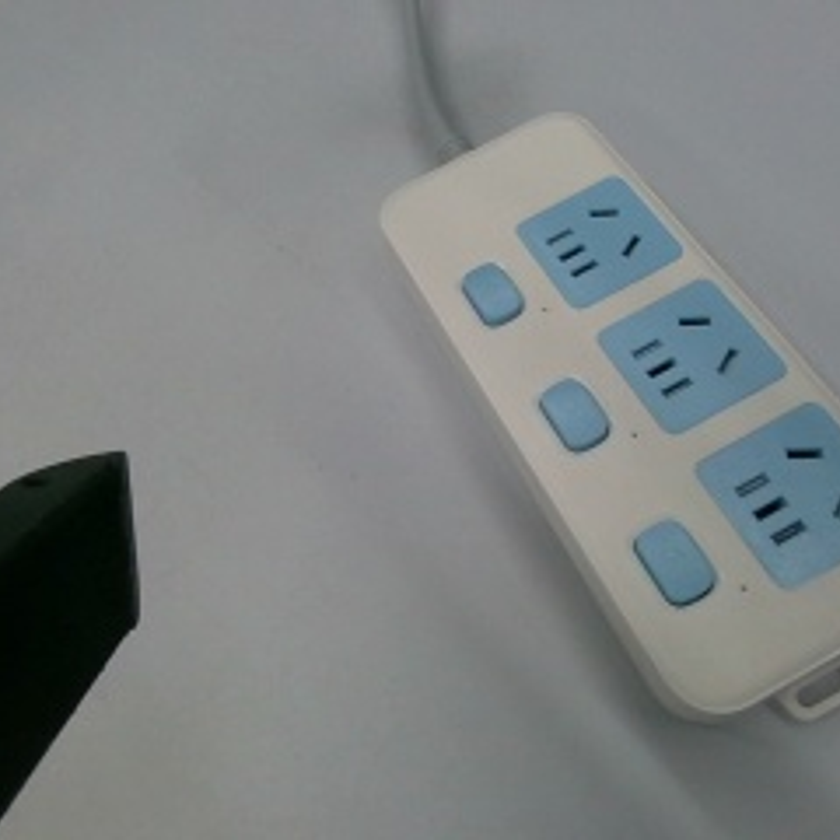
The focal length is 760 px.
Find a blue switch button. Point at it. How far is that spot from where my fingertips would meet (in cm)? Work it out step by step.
Where the fingertips would meet: at (479, 464), depth ≈ 11.2 cm
Blue switch button: at (572, 411), depth ≈ 18.5 cm
Forward = object depth - fingertip depth = 18.5 - 11.2 = 7.3 cm
Right of the fingertips ≈ 2.8 cm
Down from the fingertips ≈ -0.9 cm
Distance = √(forward² + right² + down²) = √(7.3² + 2.8² + (-0.9)²) = 7.9 cm
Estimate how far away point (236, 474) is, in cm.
22.9
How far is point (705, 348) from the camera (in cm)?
18.7
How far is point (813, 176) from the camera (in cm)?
23.4
